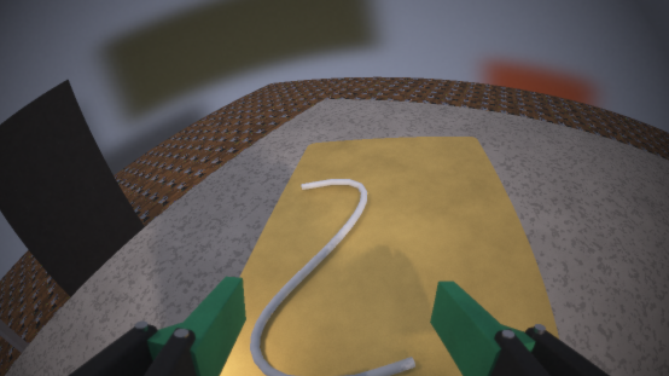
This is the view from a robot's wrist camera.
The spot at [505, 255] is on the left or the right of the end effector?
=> right
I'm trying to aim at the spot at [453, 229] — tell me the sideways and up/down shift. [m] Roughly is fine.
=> 0.10 metres right, then 0.01 metres up
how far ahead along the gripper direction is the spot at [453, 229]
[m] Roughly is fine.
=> about 0.09 metres
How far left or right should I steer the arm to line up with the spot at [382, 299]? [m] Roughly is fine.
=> 0.03 metres right
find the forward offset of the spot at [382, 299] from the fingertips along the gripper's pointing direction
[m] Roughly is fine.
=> about 0.05 metres
